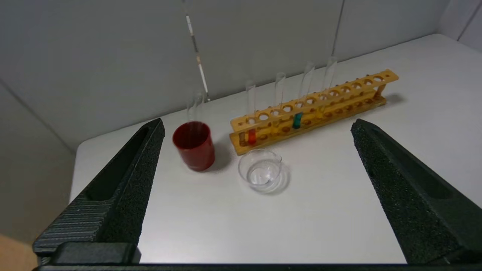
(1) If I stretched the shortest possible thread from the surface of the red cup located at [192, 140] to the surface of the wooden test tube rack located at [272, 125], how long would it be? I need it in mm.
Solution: 46
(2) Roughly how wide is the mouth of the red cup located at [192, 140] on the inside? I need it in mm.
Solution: 68
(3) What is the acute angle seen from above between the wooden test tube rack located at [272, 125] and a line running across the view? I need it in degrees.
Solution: 20
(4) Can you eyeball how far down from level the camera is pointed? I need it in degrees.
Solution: 50
